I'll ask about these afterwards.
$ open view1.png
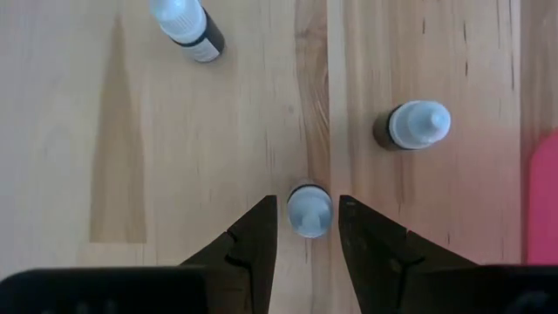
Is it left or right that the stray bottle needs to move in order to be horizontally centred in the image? left
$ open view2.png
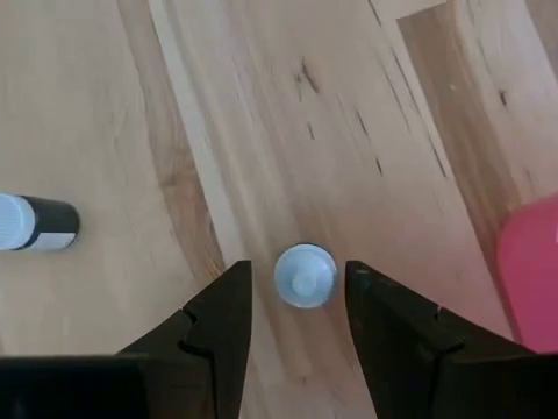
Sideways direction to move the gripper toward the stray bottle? left
